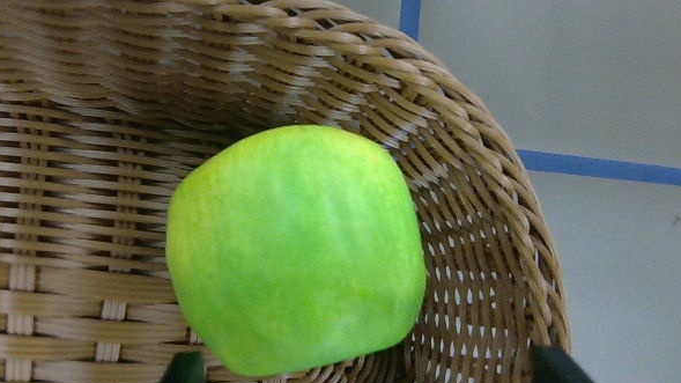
Compared with the jaws, the yellow-green apple at (294, 248) is off to the left.
The distance between the lens and the yellow-green apple at (294, 248) is 161 millimeters.
Seen from the hand camera, aiming at the yellow-green apple at (294, 248) calls for a shift up.
